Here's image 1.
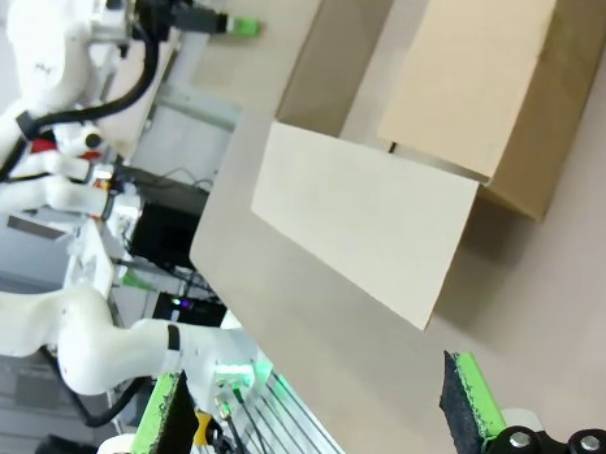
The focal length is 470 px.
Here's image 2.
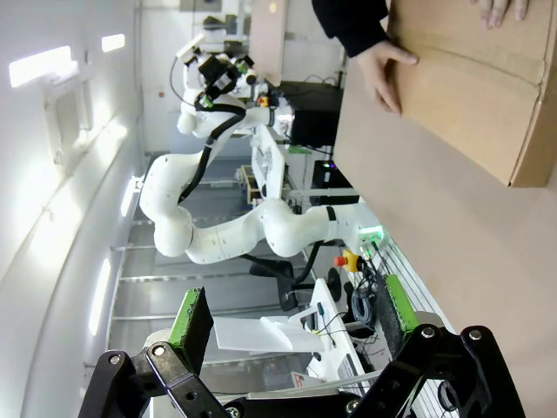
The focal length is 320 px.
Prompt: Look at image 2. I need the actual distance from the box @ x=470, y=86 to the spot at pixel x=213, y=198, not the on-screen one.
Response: 4946 mm.

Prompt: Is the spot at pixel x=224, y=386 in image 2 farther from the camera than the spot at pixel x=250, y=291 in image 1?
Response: Yes.

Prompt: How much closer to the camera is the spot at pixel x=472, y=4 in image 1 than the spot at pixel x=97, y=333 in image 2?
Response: 2184 mm.

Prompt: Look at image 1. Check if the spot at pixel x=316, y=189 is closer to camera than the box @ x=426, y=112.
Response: No.

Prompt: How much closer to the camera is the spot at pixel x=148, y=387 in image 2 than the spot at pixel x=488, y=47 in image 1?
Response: 250 mm.

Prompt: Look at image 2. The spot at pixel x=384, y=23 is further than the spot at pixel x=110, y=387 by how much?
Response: 576 mm.

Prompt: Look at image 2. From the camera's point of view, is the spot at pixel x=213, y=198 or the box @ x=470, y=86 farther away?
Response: The spot at pixel x=213, y=198.

